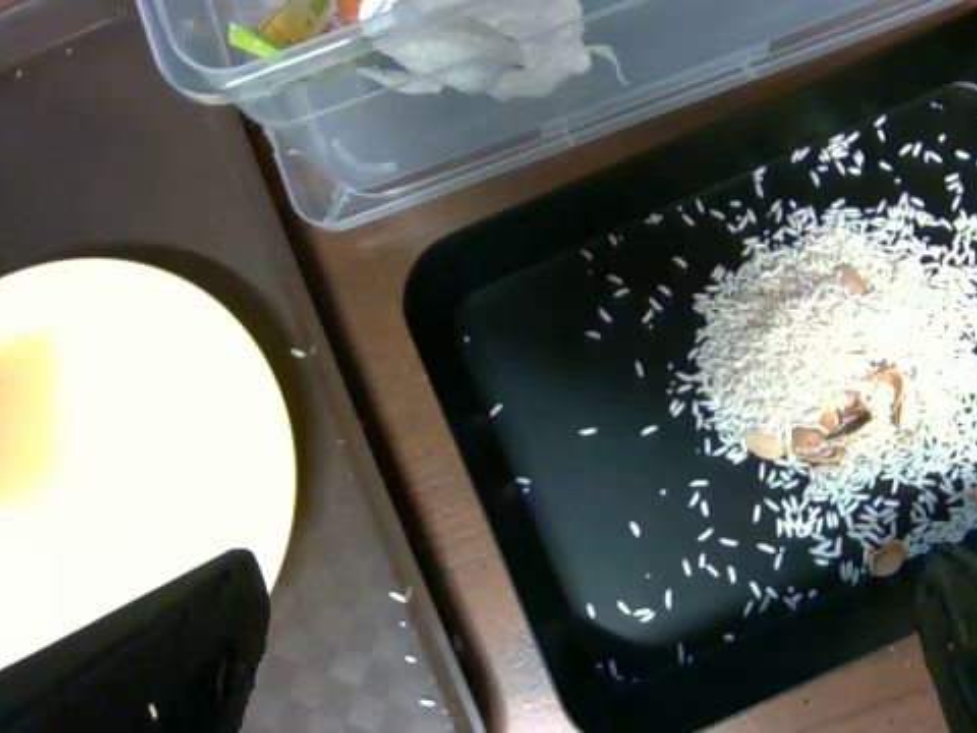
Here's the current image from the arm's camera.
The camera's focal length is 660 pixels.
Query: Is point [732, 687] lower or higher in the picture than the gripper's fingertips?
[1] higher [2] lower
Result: [2] lower
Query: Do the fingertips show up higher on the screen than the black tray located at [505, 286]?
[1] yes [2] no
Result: [2] no
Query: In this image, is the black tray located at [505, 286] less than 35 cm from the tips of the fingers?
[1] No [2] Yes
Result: [2] Yes
